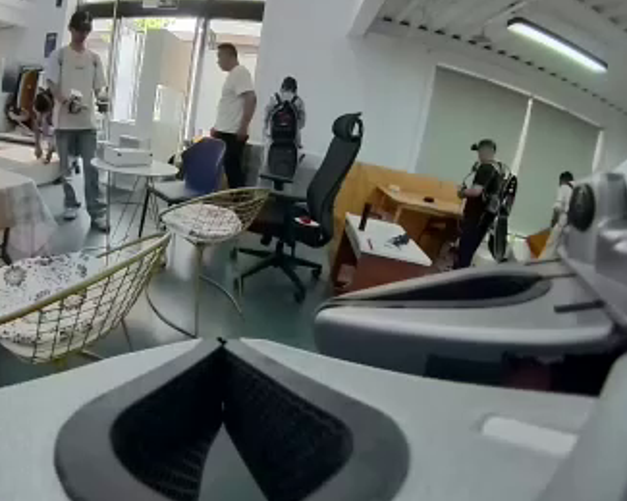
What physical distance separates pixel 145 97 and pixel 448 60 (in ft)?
13.35

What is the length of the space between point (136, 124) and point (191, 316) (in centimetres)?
260.1

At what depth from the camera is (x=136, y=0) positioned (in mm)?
2926

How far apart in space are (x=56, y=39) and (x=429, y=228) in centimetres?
647.3

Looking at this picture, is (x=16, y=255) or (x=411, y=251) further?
(x=411, y=251)

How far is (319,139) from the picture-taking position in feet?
12.68

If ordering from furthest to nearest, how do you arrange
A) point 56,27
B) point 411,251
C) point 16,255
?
point 56,27 > point 411,251 > point 16,255

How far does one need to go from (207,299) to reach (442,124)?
396.4 cm

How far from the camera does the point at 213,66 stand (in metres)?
3.64

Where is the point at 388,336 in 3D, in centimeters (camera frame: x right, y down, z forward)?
(2.3, 2.6, 9.3)

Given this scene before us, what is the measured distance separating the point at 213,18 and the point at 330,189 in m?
3.72

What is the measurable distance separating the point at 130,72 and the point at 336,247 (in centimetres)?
420.6

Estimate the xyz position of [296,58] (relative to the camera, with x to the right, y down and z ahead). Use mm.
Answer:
(-104, -2549, 3425)

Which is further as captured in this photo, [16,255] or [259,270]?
[259,270]

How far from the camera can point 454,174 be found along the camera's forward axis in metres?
4.24

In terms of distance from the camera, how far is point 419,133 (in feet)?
12.96

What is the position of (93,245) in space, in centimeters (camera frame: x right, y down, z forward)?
(-150.1, 1.8, 164.6)

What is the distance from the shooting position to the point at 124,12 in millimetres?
2971

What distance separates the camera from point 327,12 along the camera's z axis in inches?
126.05

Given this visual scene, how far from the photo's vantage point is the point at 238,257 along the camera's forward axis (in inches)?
82.68

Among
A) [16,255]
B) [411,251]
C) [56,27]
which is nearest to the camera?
[16,255]

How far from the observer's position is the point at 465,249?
3.39 metres

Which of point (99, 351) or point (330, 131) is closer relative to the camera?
point (99, 351)
